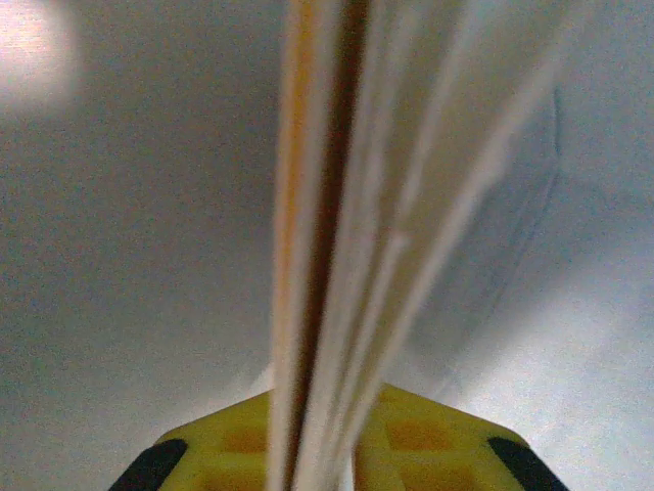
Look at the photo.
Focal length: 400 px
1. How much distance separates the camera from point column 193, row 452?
6.0 cm
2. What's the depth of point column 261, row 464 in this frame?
5.8 cm
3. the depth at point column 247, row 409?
7.4 cm
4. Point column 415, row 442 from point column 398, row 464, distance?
1.6 cm
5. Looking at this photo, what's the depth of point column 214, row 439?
6.5 cm
